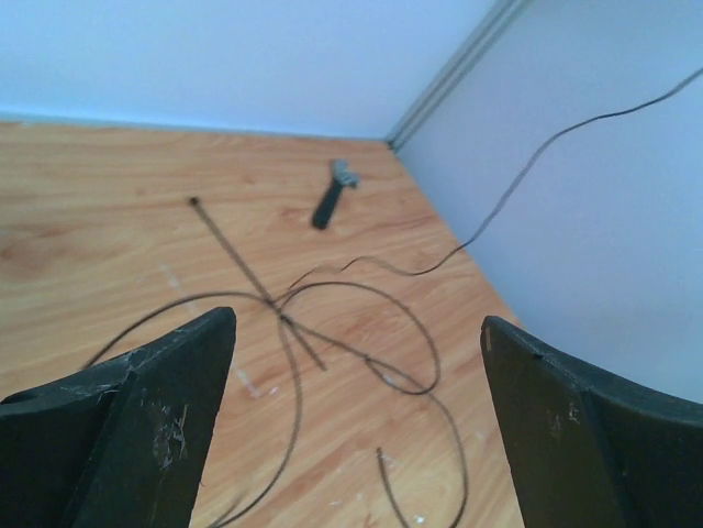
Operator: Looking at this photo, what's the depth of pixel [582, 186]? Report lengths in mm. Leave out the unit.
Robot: 755
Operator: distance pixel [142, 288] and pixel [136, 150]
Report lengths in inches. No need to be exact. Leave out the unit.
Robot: 7
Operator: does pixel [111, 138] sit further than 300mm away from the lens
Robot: Yes.
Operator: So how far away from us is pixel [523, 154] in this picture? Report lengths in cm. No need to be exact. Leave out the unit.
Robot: 81
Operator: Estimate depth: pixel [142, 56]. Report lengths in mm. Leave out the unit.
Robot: 466
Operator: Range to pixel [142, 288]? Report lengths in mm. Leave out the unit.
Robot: 397
